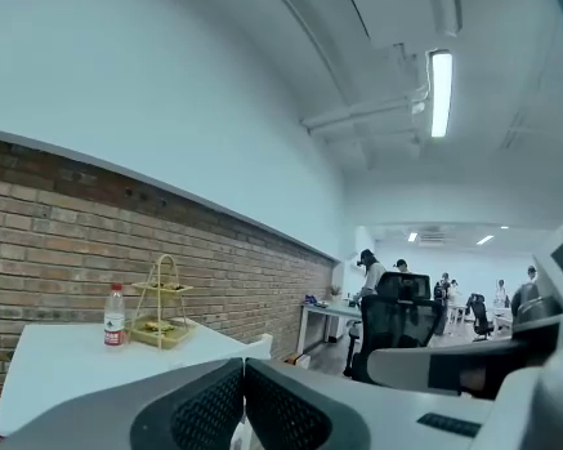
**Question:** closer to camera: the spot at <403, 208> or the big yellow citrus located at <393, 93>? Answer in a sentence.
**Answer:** No big yellow citrus in view, so I can't say.

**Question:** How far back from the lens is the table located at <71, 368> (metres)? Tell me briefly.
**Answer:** Depth: 0.2 m.

